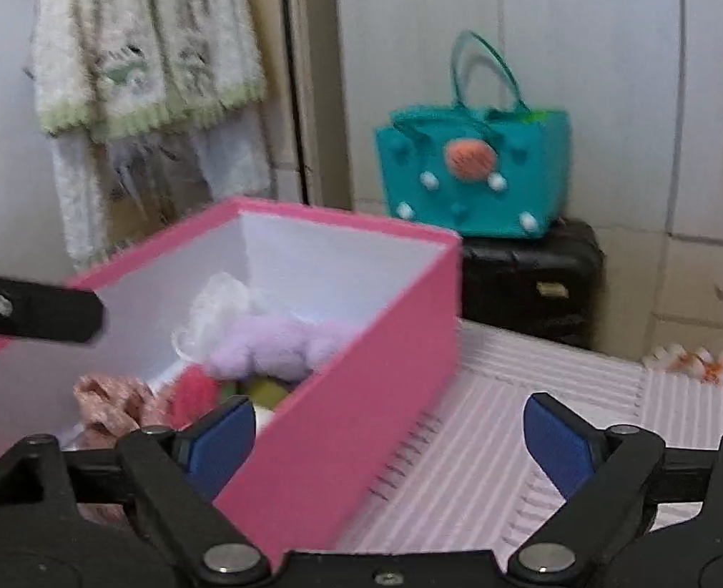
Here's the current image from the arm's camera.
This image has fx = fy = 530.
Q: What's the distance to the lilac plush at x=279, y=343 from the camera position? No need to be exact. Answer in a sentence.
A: In this image, the depth of the lilac plush at x=279, y=343 is roughly 31 cm.
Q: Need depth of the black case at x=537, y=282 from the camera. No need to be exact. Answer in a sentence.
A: In this image, the depth of the black case at x=537, y=282 is roughly 87 cm.
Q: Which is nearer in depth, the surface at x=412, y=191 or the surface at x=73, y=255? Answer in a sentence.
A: Between the surface at x=412, y=191 and the surface at x=73, y=255, the one more in the foreground is the surface at x=412, y=191.
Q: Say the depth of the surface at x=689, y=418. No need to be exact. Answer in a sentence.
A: The scene depth at the surface at x=689, y=418 is 32 cm.
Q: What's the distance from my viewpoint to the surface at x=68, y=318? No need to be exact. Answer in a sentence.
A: Along the camera's viewing axis, the surface at x=68, y=318 is 14 cm out.
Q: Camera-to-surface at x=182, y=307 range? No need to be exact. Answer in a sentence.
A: Measured from the camera, the surface at x=182, y=307 is 40 cm away.
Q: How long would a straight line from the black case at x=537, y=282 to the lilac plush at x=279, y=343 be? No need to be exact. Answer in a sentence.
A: The real-world distance between the black case at x=537, y=282 and the lilac plush at x=279, y=343 is approximately 66 cm.
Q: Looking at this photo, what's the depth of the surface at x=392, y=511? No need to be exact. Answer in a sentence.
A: Relative to the camera, the surface at x=392, y=511 sits at a depth of 28 cm.
